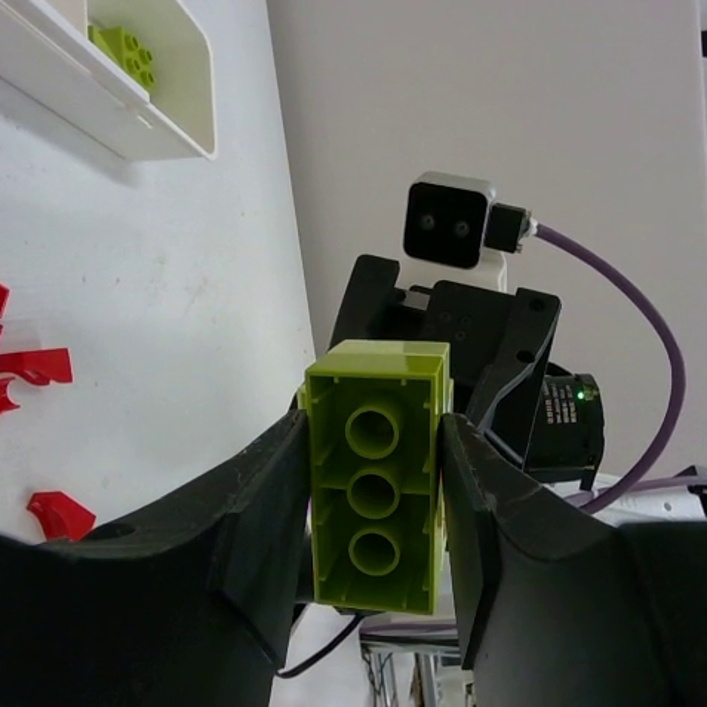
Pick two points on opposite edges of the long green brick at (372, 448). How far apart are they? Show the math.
Physical size: about 6.9 cm
Opposite edges: (362, 607), (379, 341)
Apparent size = sqrt((379 - 362)^2 + (607 - 341)^2) = 267 px
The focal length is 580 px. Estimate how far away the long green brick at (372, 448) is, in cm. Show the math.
Distance = focal length * physical size / apparent size = 580 * 6.9 / 267 = 15.0 cm
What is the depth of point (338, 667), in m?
0.726
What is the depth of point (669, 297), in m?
0.764
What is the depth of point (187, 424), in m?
0.445
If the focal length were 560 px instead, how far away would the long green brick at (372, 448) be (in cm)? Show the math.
Distance = focal length * physical size / apparent size = 560 * 6.9 / 267 = 14.5 cm
